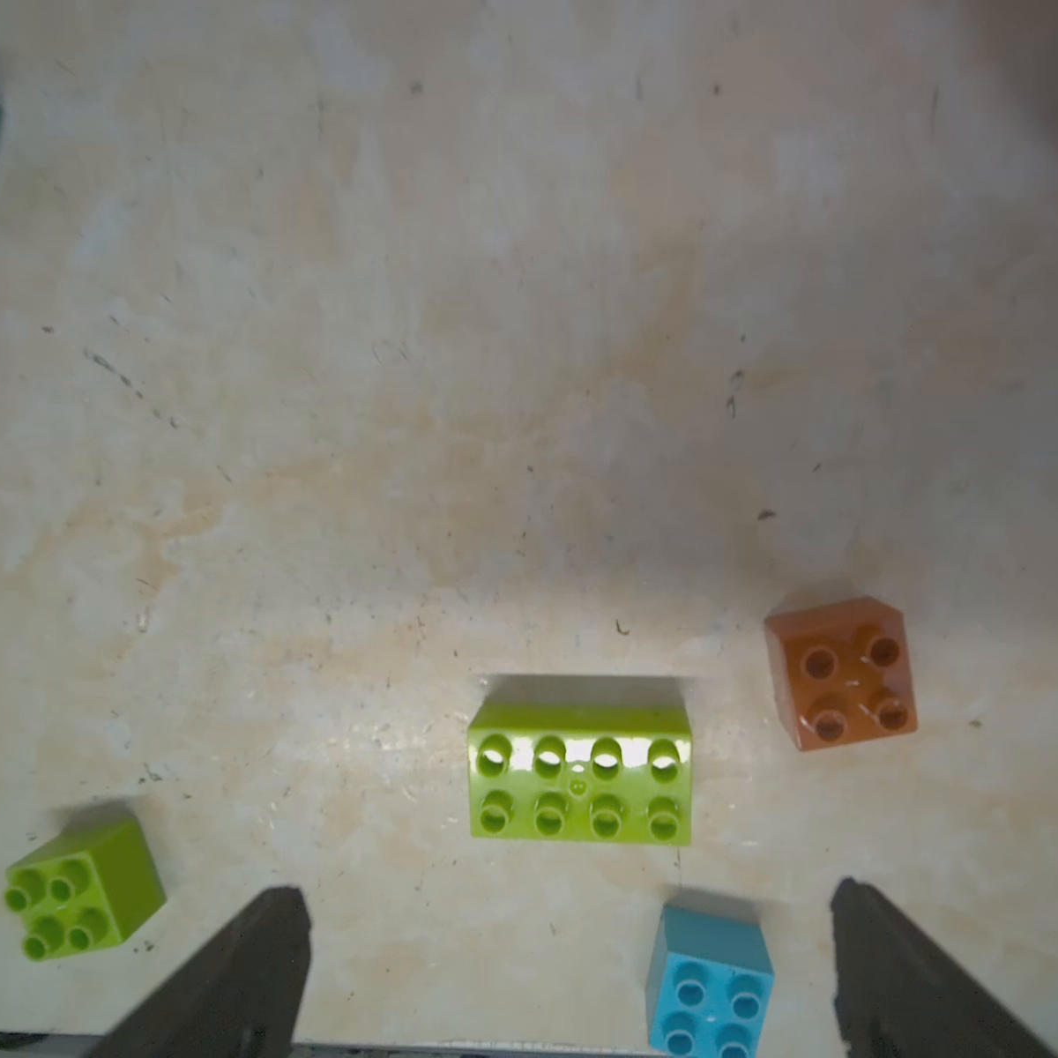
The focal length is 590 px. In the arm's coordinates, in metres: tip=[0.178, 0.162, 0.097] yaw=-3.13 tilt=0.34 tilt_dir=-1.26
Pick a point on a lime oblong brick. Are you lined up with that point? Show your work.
Lime oblong brick: at (579, 773)
Going straight down, the gripper lands at: (604, 706)
Offset right in the image ~ -0.006 m
Offset up in the image ~ -0.016 m
Image right, in the arm's axes = (cos(yaw), sin(yaw)) = (cos(-3.13), sin(-3.13)) = (-1.000, -0.012)
Image up, in the arm's axes = (-sin(yaw), cos(yaw)) = (0.012, -1.000)
Move = offset right * image right + offset up * image up = -0.006 * (-1.000, -0.012) + (-0.016) * (0.012, -1.000) = (0.006, 0.016) m
Target = tip + move = (0.178, 0.162) + (0.006, 0.016) = (0.184, 0.178) m
Distance to move = sqrt(0.006**2 + 0.016**2) = 0.017 m
Lined up (within 0.02 m)? 0.017 < 0.02, so yes
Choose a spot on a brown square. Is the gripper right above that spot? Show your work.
Brown square: at (838, 648)
Going straight down, the gripper lands at: (604, 706)
Offset right in the image ~ 0.061 m
Offset up in the image ~ 0.020 m
Image right, in the arm's axes = (cos(yaw), sin(yaw)) = (cos(-3.13), sin(-3.13)) = (-1.000, -0.012)
Image up, in the arm's axes = (-sin(yaw), cos(yaw)) = (0.012, -1.000)
Move = offset right * image right + offset up * image up = 0.061 * (-1.000, -0.012) + 0.020 * (0.012, -1.000) = (-0.061, -0.021) m
Target = tip + move = (0.178, 0.162) + (-0.061, -0.021) = (0.117, 0.141) m
Distance to move = sqrt((-0.061)**2 + (-0.021)**2) = 0.065 m
Lined up (within 0.02 m)? 0.065 >= 0.02, so no
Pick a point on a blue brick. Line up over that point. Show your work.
Blue brick: at (709, 975)
Going straight down, the gripper lands at: (604, 706)
Offset right in the image ~ 0.032 m
Offset up in the image ~ -0.072 m
Image right, in the arm's axes = (cos(yaw), sin(yaw)) = (cos(-3.13), sin(-3.13)) = (-1.000, -0.012)
Image up, in the arm's axes = (-sin(yaw), cos(yaw)) = (0.012, -1.000)
Move = offset right * image right + offset up * image up = 0.032 * (-1.000, -0.012) + (-0.072) * (0.012, -1.000) = (-0.033, 0.072) m
Target = tip + move = (0.178, 0.162) + (-0.033, 0.072) = (0.145, 0.234) m
Distance to move = sqrt((-0.033)**2 + 0.072**2) = 0.079 m
Already lined up (within 0.02 m)? 0.079 >= 0.02, so no
